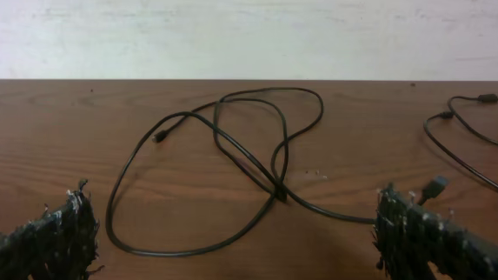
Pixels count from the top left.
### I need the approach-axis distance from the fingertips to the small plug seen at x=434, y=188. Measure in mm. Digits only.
181

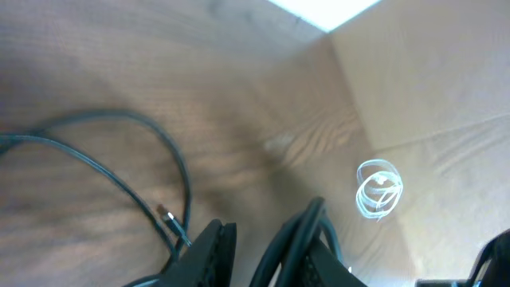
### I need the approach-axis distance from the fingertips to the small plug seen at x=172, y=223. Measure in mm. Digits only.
106

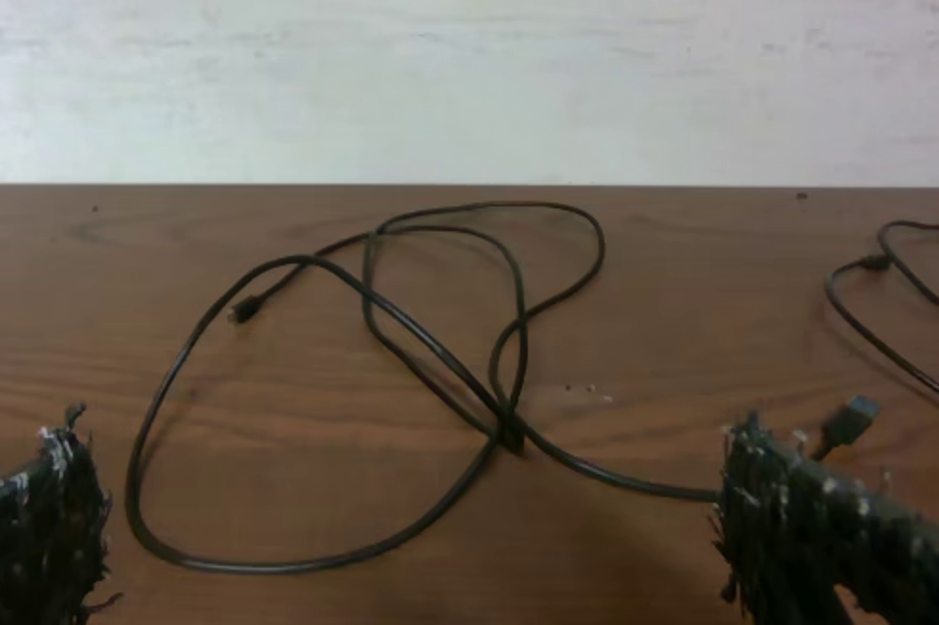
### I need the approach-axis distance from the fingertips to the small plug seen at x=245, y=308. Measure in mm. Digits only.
303

